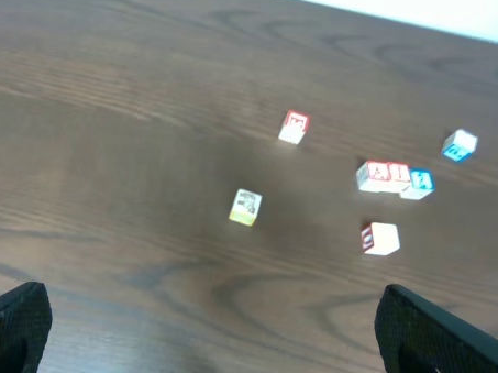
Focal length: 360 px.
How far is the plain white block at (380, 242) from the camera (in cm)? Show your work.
Actual size ≈ 3.8 cm
Edges: (380, 223), (380, 254)
Size in the image = 254 - 223 = 31 px
Distance = focal length * actual size / size in the image = 360 * 3.8 / 31 = 44.1 cm
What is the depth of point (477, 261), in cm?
46.7
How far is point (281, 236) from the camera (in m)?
0.45
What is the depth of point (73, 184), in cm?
44.6
